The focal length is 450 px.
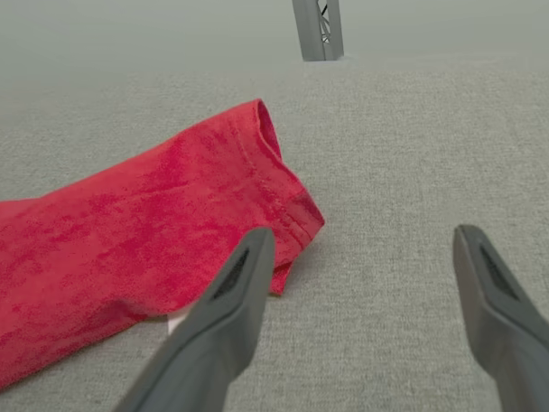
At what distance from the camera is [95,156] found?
1.049 feet

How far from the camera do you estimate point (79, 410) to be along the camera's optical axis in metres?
0.18

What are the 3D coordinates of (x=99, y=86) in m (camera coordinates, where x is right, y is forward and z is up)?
(-0.153, 0.431, 0.107)

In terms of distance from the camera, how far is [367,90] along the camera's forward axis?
0.34 meters

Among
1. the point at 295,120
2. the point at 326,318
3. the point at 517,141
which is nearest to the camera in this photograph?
the point at 326,318

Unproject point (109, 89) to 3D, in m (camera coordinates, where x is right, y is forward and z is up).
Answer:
(-0.141, 0.419, 0.101)

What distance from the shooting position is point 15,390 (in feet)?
0.65

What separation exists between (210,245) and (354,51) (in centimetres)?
56.8

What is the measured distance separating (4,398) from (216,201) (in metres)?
0.11

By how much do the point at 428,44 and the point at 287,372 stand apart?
611mm

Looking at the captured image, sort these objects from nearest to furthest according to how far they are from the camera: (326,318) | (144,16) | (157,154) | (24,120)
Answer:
1. (326,318)
2. (157,154)
3. (24,120)
4. (144,16)

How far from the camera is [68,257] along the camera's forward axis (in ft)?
0.66

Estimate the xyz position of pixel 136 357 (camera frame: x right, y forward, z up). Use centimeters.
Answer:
(-5.5, 19.6, -6.2)

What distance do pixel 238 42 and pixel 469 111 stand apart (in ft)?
1.61

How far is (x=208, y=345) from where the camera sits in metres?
0.08

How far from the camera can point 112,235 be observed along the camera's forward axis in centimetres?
20.4

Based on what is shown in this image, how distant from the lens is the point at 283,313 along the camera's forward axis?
0.639 feet

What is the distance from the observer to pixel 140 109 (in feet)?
1.21

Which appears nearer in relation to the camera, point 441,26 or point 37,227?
point 37,227

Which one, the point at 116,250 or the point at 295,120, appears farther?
the point at 295,120

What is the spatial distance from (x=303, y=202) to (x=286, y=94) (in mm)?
189

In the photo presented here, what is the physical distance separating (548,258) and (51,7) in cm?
77.0

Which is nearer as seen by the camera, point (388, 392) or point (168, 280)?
point (388, 392)
